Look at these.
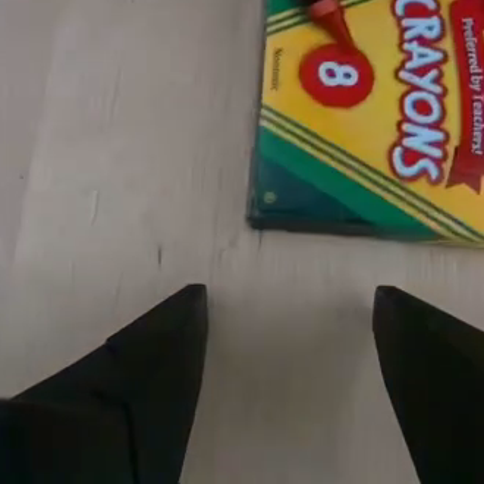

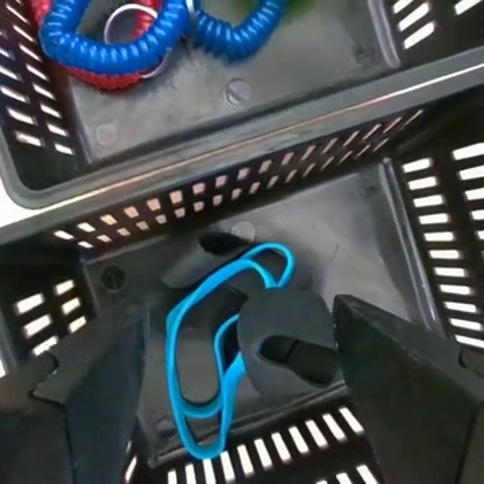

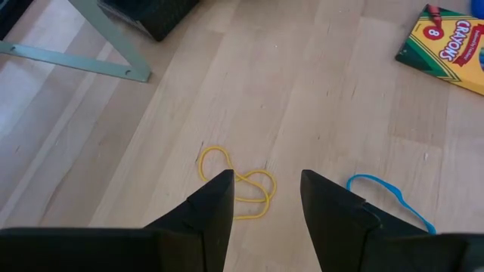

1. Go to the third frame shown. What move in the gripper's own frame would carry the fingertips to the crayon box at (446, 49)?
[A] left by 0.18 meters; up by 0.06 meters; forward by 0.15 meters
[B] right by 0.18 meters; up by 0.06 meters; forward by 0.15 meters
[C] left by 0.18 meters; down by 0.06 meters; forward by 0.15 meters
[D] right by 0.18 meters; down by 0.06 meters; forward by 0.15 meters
B
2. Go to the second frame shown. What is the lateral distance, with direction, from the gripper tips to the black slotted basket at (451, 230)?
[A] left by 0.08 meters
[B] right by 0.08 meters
B
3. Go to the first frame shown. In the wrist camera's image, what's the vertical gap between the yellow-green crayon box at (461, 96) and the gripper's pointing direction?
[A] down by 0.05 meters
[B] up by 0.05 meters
B
